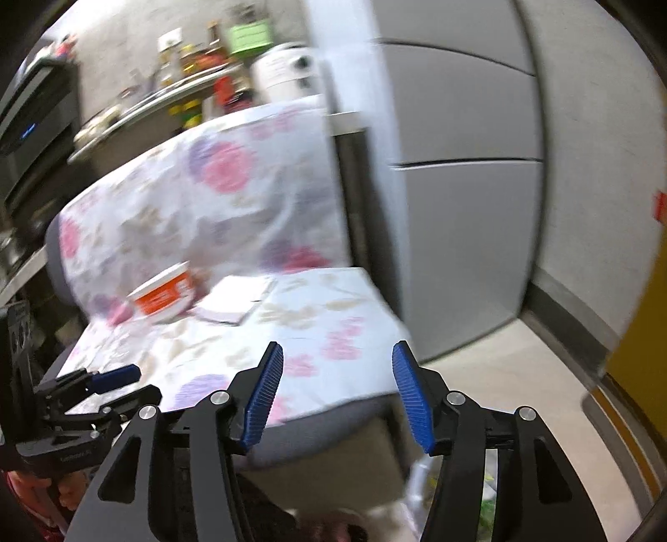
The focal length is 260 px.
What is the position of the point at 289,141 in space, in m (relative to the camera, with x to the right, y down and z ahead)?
(-0.088, -0.271, 0.430)

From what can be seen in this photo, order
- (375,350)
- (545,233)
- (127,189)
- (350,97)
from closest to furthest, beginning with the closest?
(375,350) → (127,189) → (350,97) → (545,233)

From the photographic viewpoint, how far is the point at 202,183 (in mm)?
435

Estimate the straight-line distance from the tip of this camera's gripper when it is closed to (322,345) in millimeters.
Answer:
174

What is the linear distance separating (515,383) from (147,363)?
36.51 inches

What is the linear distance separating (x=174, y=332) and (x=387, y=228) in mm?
526

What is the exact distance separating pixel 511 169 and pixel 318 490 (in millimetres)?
935

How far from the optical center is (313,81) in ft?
1.88

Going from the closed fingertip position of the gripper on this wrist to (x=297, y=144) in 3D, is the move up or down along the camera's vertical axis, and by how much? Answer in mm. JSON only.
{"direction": "up", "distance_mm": 299}

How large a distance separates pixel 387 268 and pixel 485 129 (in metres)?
0.45

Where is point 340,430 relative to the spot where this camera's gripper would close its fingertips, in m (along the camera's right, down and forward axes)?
(0.004, 0.101, 0.085)

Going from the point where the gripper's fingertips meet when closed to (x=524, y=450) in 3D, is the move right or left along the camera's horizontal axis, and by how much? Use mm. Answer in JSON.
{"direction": "right", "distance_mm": 52}

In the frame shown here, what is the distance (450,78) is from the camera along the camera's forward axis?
0.36 meters

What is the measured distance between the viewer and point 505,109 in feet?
1.36

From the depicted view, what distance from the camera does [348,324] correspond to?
31.8cm

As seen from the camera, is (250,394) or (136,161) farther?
(136,161)

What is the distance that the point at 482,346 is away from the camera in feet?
2.54

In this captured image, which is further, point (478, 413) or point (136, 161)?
point (136, 161)

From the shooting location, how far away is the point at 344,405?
0.22 meters

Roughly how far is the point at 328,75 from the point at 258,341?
805 mm

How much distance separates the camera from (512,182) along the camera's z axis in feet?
1.71

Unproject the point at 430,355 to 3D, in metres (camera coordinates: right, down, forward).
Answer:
(0.304, 0.230, 0.767)

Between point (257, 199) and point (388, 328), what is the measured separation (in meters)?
0.34

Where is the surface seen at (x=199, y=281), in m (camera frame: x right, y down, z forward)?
(-0.300, -0.005, 0.511)

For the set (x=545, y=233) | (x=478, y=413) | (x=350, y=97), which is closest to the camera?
(x=478, y=413)

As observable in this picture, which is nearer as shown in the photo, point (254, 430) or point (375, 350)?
point (254, 430)

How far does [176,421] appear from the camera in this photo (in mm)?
67
